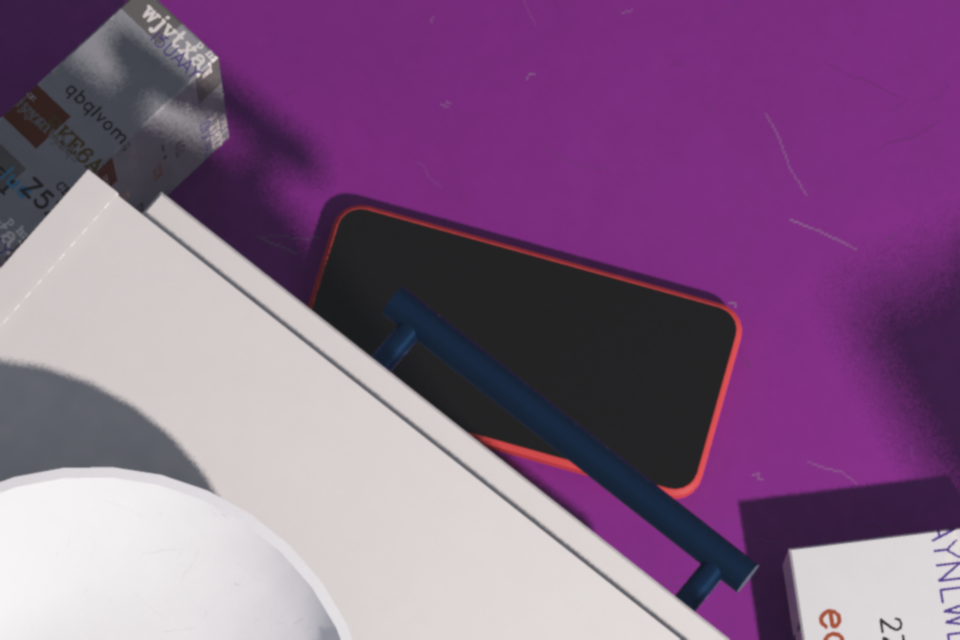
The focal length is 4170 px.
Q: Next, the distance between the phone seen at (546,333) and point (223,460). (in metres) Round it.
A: 0.3 m
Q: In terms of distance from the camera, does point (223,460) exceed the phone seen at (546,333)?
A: No
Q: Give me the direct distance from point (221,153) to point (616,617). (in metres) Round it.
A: 0.4 m
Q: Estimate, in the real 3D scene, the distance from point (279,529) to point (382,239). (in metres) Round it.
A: 0.3 m
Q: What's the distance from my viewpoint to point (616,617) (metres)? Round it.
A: 1.2 m
